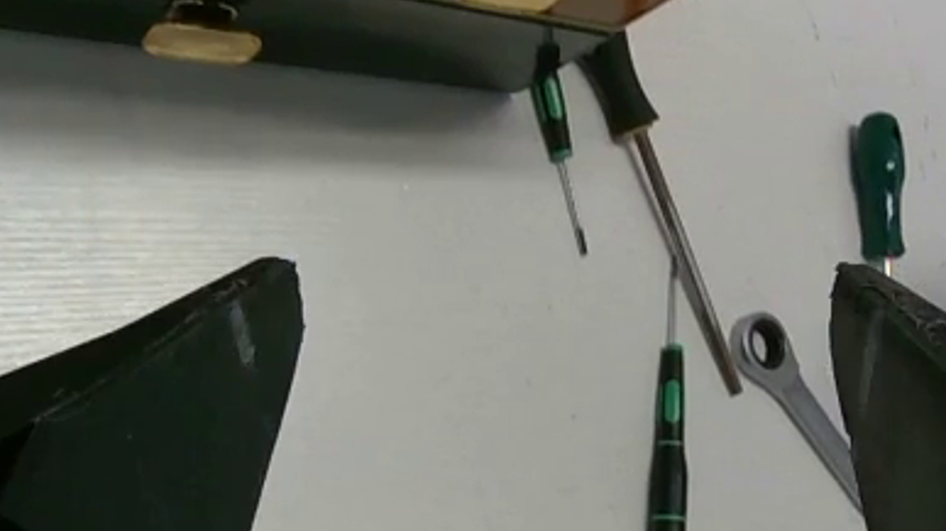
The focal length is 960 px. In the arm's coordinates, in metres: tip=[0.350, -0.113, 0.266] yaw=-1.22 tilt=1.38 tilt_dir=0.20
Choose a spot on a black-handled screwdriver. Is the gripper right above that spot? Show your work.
Black-handled screwdriver: at (671, 473)
Going straight down, the gripper lands at: (128, 467)
Offset right in the image ≈ 0.239 m
Offset up in the image ≈ 0.019 m
Image right, in the arm's axes = (cos(yaw), sin(yaw)) = (cos(-1.22), sin(-1.22)) = (0.344, -0.939)
Image up, in the arm's axes = (-sin(yaw), cos(yaw)) = (0.939, 0.344)
Move = offset right · image right + offset up · image up = 0.239 · (0.344, -0.939) + 0.019 · (0.939, 0.344) = (0.100, -0.218) m
New position = tip + move = (0.350, -0.113) + (0.100, -0.218) = (0.450, -0.331) m
Distance to move = √(0.100² + (-0.218)²) = 0.240 m
Lined up (within 0.02 m)? 0.240 ≥ 0.02, so no
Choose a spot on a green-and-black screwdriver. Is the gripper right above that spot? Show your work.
Green-and-black screwdriver: at (546, 86)
Going straight down, the gripper lands at: (128, 467)
Offset right in the image ≈ 0.155 m
Offset up in the image ≈ 0.199 m
Image right, in the arm's axes = (cos(yaw), sin(yaw)) = (cos(-1.22), sin(-1.22)) = (0.344, -0.939)
Image up, in the arm's axes = (-sin(yaw), cos(yaw)) = (0.939, 0.344)
Move = offset right · image right + offset up · image up = 0.155 · (0.344, -0.939) + 0.199 · (0.939, 0.344) = (0.240, -0.077) m
New position = tip + move = (0.350, -0.113) + (0.240, -0.077) = (0.590, -0.190) m
Distance to move = √(0.240² + (-0.077)²) = 0.252 m
Lined up (within 0.02 m)? 0.252 ≥ 0.02, so no
